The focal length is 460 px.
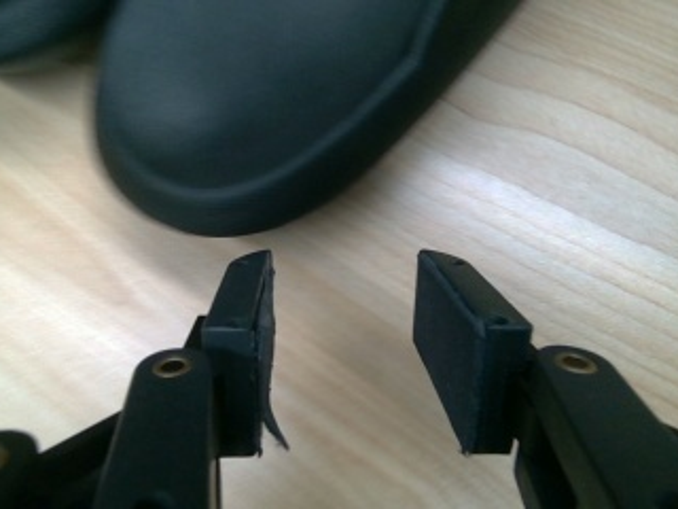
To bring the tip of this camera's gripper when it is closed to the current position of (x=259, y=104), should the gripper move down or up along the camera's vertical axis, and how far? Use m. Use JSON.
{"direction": "up", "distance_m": 0.042}

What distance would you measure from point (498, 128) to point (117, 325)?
0.134 m

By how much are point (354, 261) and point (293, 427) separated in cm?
5.2

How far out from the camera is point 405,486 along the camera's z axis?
130 mm

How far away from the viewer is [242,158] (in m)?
0.108

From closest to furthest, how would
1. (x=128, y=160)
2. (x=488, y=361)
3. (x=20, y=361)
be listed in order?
1. (x=488, y=361)
2. (x=128, y=160)
3. (x=20, y=361)

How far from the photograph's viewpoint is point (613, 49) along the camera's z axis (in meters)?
0.153

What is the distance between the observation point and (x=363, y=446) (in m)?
0.131

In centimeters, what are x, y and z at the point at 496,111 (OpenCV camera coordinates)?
(5.0, -4.5, 14.9)

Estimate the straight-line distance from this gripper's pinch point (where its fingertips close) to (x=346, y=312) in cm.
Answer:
2.7

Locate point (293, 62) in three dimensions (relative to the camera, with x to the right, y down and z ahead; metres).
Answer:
(-0.011, -0.046, 0.109)

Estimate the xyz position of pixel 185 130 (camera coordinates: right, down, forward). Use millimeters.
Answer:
(-37, -30, 108)

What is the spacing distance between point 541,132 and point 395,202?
0.051 metres

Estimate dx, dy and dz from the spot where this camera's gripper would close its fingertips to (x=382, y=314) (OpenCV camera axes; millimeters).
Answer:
(12, 11, 25)

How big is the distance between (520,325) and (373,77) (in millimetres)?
67

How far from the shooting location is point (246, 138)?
0.355 feet

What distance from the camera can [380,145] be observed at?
0.113 meters

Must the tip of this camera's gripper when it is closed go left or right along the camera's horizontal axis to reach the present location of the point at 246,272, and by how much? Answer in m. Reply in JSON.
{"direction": "left", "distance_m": 0.019}

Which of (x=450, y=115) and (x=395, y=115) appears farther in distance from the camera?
(x=450, y=115)

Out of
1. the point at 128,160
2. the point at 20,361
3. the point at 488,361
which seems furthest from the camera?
the point at 20,361

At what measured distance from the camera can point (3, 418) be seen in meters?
0.132

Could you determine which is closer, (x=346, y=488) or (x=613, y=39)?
(x=346, y=488)

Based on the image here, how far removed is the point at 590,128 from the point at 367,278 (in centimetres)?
8.4

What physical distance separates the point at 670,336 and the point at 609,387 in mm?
93

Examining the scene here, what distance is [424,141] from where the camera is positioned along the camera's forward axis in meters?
0.147

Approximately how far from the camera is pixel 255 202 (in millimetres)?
109
